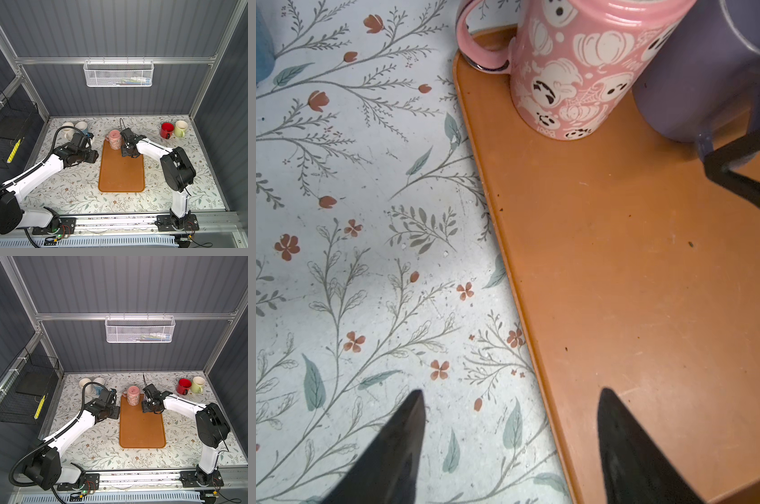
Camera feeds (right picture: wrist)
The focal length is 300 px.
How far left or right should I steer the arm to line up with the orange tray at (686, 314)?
My estimate is 14 cm right.
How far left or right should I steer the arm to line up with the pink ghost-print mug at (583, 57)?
My estimate is 4 cm right.
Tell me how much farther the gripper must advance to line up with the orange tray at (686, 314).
Roughly 12 cm.
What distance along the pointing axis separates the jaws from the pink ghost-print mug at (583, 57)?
Around 12 cm to go.
